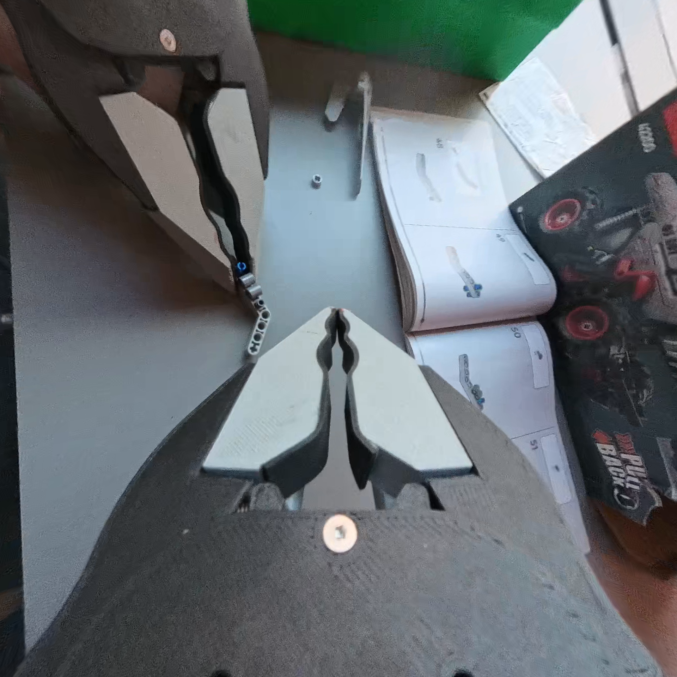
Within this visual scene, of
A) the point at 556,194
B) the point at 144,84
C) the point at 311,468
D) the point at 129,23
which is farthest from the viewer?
the point at 556,194

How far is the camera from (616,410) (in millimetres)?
207

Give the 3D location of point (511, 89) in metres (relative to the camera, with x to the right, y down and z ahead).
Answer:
(0.174, -0.251, 0.287)

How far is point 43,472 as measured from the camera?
0.500ft

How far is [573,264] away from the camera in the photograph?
21.7 cm

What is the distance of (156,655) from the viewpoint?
38mm

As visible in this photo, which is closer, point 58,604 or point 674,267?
point 58,604

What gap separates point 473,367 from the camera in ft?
0.722

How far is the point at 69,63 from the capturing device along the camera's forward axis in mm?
99

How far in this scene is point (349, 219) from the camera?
221 mm

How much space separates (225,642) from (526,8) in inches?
15.02

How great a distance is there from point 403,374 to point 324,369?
2.9cm

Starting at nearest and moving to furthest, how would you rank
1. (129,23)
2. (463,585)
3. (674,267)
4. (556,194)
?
(463,585)
(129,23)
(674,267)
(556,194)

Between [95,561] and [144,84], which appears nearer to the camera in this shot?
[95,561]

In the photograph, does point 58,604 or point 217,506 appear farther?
point 58,604

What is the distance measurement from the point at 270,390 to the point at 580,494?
29.2 centimetres

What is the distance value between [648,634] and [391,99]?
0.493 meters

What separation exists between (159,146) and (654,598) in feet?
1.539

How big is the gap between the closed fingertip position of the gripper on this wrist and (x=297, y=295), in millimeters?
60

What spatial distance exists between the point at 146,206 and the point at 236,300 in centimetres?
7.3

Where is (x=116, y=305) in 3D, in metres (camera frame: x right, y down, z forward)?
(-0.135, -0.020, 0.173)

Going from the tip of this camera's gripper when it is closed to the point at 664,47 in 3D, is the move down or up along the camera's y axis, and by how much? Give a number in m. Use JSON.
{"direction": "up", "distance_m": 0.367}

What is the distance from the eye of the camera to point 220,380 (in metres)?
0.181

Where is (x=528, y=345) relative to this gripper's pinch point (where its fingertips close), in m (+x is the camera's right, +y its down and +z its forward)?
(0.156, 0.020, 0.081)

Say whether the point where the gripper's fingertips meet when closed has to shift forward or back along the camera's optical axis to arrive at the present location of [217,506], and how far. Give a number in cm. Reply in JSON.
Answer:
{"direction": "back", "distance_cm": 9.5}

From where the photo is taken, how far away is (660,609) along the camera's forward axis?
0.237m

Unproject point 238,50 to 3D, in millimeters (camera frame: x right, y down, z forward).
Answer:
(-47, -134, 132)
